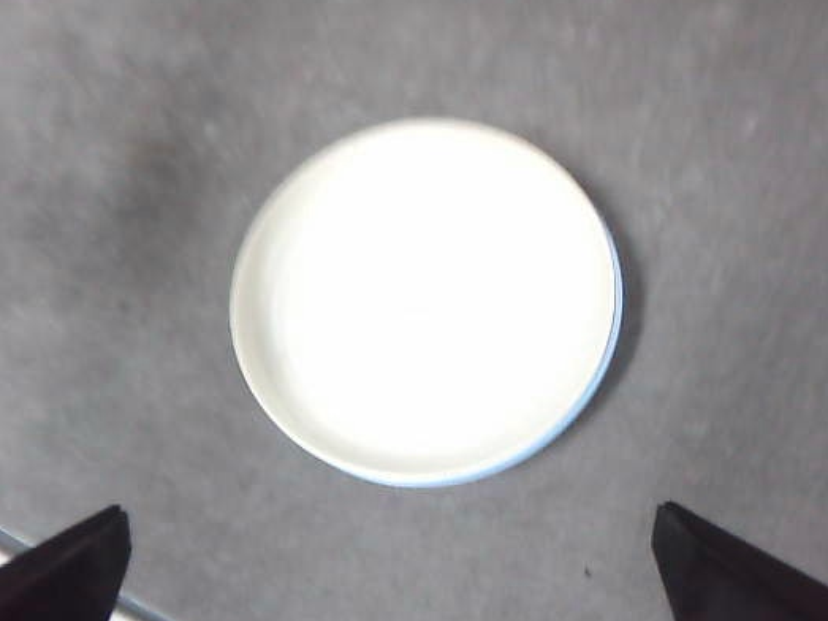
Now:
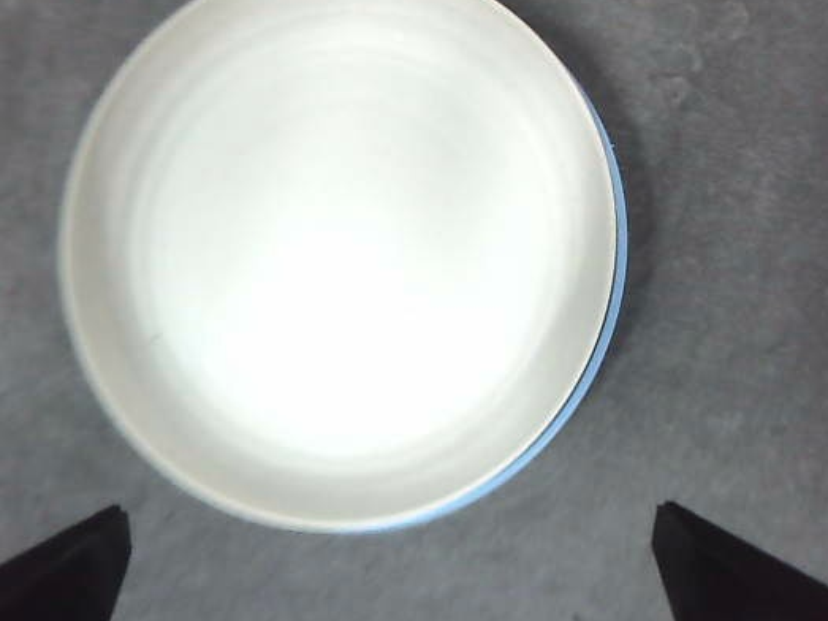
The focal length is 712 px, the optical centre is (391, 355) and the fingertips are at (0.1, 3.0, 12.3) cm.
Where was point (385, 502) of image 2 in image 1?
[434, 466]
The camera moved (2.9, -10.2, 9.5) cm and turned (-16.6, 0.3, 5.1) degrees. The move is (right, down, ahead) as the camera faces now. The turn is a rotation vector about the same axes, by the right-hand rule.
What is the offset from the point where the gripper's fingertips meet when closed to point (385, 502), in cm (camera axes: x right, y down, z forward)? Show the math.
Same point in image 1: (434, 466)
Lens distortion: small
Corrected for the turn = (434, 466) rotated by (16.6, -0.3, -5.1) degrees = (431, 254)
Parallax in y = 254 - 502 = -248 px
Pixels from centre = 254 - 355 = -101 px
Depth = (focal length · move down - pixels from centre · move ahead) / parallax = (712 · (-10.2) - (-101) · 9.5) / (-248) = (-7262.4 - (-959.5)) / (-248) = -6302.9 / (-248) = 25.4 cm
Right of the camera = (x - centre x) · depth / focal length = (385 - 391) · 25.4 / 712 = -0.2 cm
Down from the camera = (y - centre y) · depth / focal length = (502 - 355) · 25.4 / 712 = 5.2 cm
Offset = (right, down, depth) - fingertips = (-0.2, 5.2, 25.4) - (0.1, 3.0, 12.3) = (-0.3, 2.2, 13.1) cm
Would the fingertips close on that exact spot? no
